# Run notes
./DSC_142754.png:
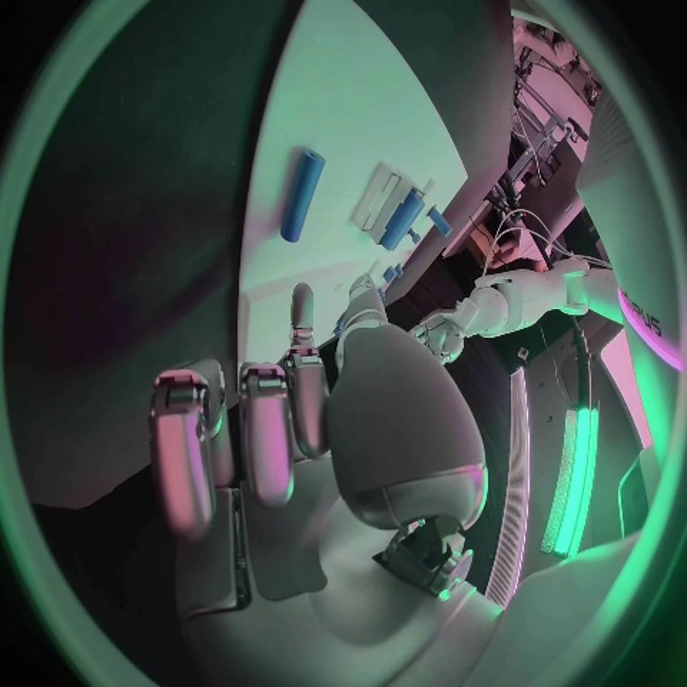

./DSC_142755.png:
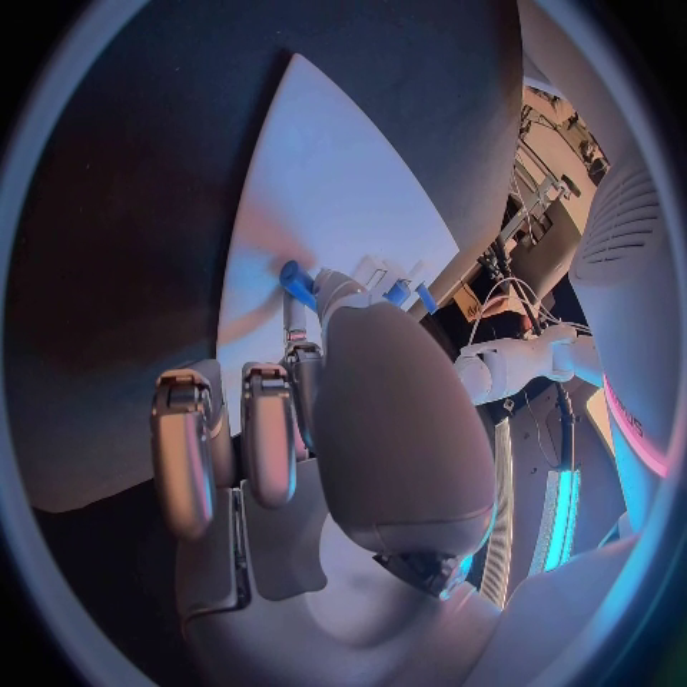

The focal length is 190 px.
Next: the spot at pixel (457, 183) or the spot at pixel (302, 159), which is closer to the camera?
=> The spot at pixel (302, 159)
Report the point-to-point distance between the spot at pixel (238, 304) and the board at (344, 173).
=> Roughly 84 mm
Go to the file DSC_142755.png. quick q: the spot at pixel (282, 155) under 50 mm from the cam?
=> No
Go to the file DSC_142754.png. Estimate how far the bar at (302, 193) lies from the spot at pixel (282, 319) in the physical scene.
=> Roughly 147 mm
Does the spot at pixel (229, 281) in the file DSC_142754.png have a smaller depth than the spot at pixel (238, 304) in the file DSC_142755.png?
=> No
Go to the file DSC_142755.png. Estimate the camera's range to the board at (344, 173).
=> Roughly 87 mm
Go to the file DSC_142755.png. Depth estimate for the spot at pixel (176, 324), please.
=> Roughly 90 mm
